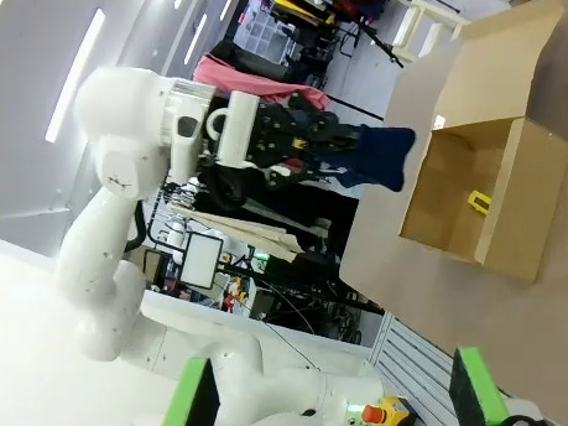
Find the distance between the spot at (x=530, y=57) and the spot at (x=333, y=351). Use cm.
About 177.5 cm.

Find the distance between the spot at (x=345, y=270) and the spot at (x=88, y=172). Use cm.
About 396.6 cm.

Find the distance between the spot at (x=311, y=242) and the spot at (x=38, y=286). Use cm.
About 129.7 cm.

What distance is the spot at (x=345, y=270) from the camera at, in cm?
About 111.7 cm.

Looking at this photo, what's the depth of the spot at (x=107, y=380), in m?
About 1.703 m.

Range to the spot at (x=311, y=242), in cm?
About 217.7 cm.

